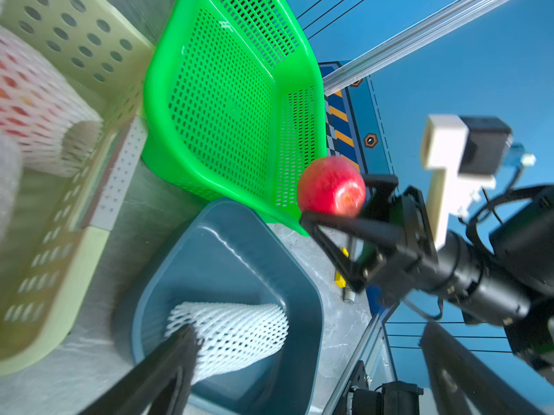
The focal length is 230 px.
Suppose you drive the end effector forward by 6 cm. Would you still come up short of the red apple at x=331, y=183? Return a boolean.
true

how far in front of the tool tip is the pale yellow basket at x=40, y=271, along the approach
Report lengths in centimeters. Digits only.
4.0

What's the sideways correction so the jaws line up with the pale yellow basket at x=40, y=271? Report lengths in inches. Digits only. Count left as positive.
6.1

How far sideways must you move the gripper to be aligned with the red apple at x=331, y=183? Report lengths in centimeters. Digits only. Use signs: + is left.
-1.7

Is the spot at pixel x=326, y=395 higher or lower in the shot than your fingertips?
lower

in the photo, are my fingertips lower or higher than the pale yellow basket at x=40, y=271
lower

